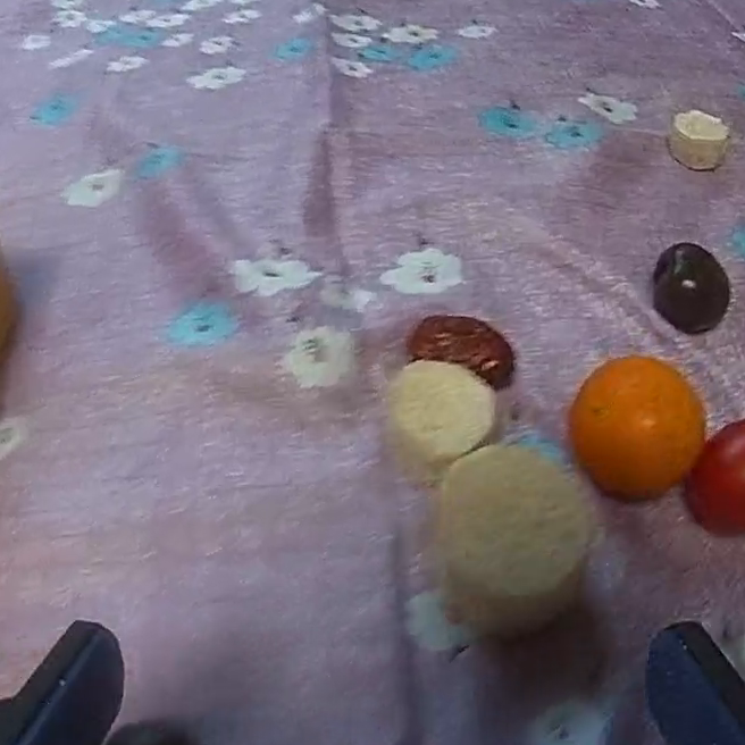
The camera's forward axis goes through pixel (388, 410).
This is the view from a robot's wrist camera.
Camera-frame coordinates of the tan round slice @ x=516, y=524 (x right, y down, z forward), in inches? [1.1, 0.7, 5.6]
